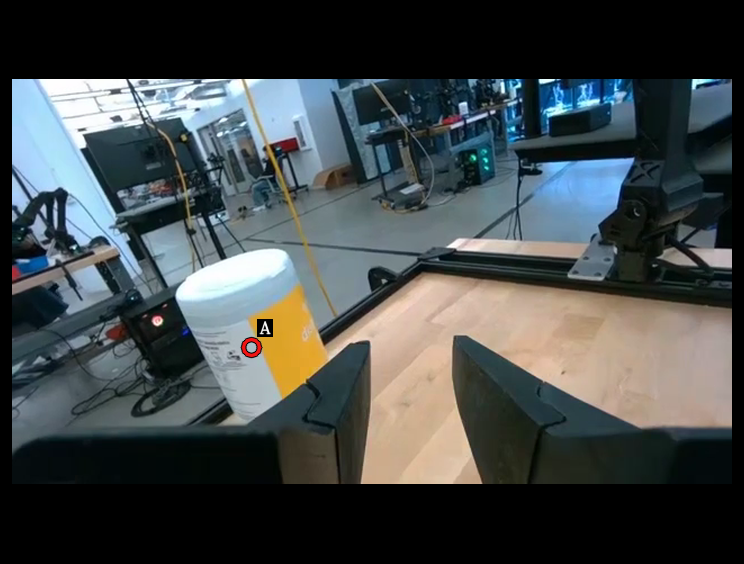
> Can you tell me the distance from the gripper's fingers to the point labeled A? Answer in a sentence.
The fingertips are 9.0 inches from the point labeled A.
